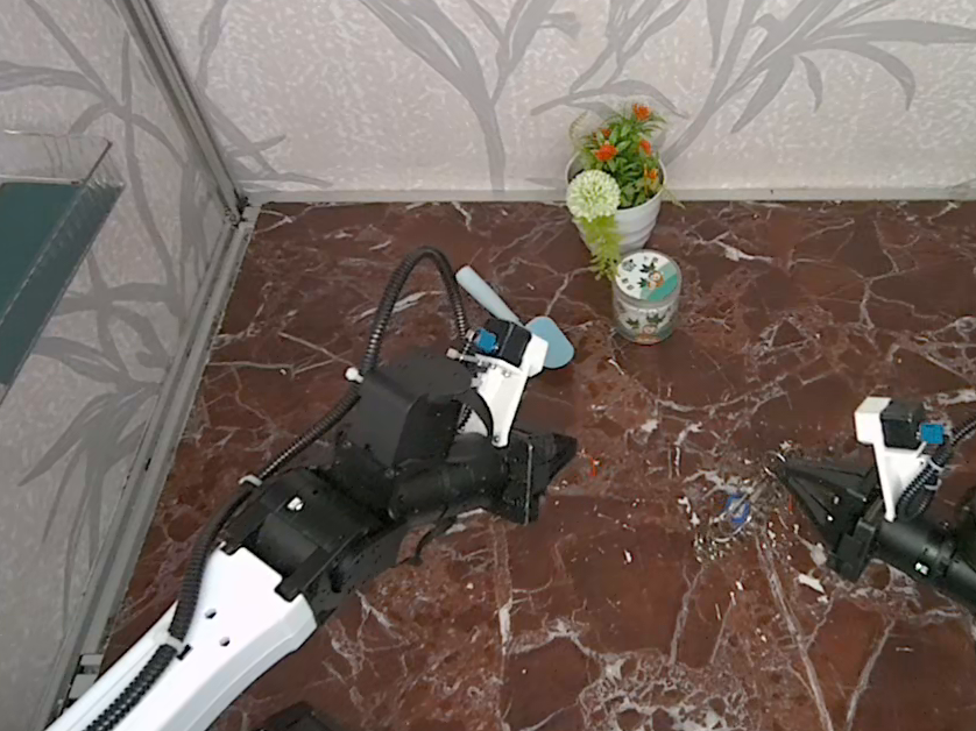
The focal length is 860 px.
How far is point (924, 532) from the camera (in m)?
0.678
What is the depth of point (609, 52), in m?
1.108
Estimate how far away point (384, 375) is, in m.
0.547
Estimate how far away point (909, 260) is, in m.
1.174
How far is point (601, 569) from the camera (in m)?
0.898
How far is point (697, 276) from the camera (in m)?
1.158
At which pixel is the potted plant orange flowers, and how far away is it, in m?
(616, 177), 1.065 m
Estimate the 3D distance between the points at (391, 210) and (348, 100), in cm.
16.6
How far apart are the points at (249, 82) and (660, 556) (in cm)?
79.3
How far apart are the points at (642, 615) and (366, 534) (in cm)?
43.3
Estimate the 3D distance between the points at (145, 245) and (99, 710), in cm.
76.4
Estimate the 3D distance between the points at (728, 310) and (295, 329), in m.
0.559
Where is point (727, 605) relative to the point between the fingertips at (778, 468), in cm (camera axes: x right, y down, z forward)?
-3.0, 16.4, 10.9
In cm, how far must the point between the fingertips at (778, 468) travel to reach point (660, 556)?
21.2
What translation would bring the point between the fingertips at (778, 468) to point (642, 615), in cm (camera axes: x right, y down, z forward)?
-11.6, 17.3, 10.8
